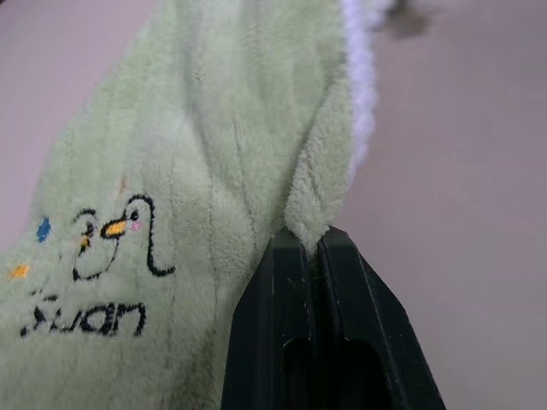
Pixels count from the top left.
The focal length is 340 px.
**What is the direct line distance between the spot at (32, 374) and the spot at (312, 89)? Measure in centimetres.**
12.8 centimetres.

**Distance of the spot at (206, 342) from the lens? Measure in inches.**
3.6 inches.

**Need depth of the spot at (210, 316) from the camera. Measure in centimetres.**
9.4 centimetres.

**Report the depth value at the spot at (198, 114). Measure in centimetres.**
12.8 centimetres.

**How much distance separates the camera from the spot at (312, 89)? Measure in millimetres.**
103 millimetres.

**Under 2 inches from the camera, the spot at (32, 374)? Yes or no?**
No.

